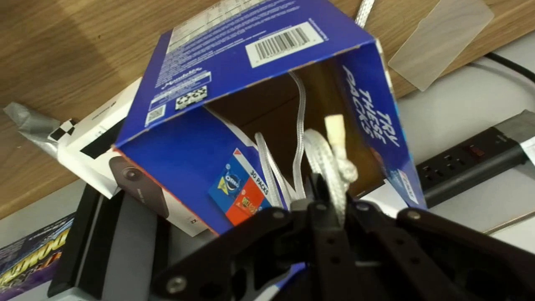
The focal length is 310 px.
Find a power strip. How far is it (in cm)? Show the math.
Position in the image: (487, 154)
Edges: (459, 143), (478, 183)
Apparent size = sqrt((478 - 459)^2 + (183 - 143)^2) = 44 px
Actual size: about 5.2 cm
Distance = focal length * actual size / apparent size = 310 * 5.2 / 44 = 36.6 cm
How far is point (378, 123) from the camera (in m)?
0.252
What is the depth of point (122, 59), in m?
0.367
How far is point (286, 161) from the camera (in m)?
0.455
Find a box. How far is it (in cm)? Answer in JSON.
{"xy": [248, 41], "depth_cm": 21.6}
